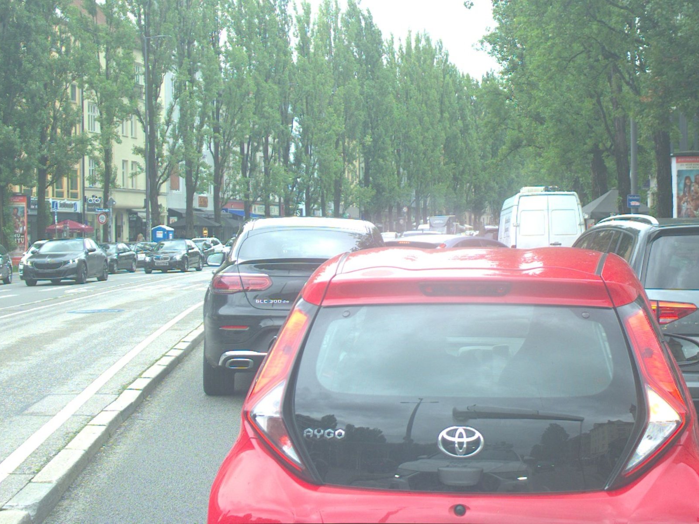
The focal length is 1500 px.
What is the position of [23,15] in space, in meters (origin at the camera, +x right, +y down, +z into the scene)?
(-16.18, -12.13, 74.27)

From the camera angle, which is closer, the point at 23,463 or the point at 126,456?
the point at 23,463

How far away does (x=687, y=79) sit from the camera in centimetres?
3075

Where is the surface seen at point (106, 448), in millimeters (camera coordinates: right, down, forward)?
(-1610, 1230, 9934)

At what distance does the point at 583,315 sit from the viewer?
458 centimetres

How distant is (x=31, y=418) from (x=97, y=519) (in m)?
3.48

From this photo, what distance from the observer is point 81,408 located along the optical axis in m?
11.7

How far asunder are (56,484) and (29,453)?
1075 millimetres

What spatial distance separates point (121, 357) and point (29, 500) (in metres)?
8.42

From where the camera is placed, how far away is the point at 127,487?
8.80 meters

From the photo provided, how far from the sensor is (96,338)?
754 inches

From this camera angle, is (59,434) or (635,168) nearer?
(59,434)

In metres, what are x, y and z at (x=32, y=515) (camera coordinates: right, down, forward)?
(-1.58, 1.26, 7.48)

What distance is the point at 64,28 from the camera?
79699 millimetres

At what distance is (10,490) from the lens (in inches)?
320

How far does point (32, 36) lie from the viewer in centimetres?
7435

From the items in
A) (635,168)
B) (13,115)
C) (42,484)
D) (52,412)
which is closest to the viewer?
(42,484)

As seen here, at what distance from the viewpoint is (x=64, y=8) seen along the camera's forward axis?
79438 mm

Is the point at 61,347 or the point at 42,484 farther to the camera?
the point at 61,347

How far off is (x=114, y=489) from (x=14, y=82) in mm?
67768

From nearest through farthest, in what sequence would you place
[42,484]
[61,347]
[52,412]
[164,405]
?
[42,484], [52,412], [164,405], [61,347]

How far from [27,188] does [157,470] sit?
224 feet

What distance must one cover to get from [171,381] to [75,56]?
67.5 meters
